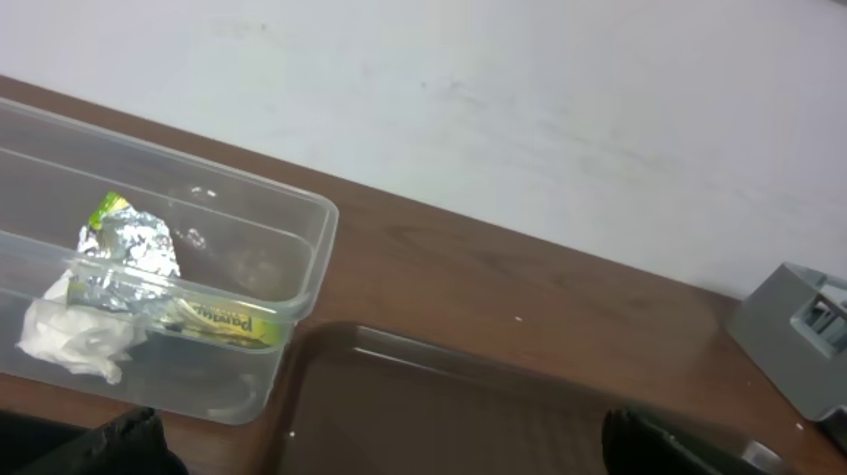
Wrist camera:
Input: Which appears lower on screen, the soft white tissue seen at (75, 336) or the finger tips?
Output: the finger tips
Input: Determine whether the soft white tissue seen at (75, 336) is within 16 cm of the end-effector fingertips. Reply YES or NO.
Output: NO
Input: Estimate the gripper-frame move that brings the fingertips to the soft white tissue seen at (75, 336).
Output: 16.4 cm to the left, 7.4 cm down and 13.9 cm forward
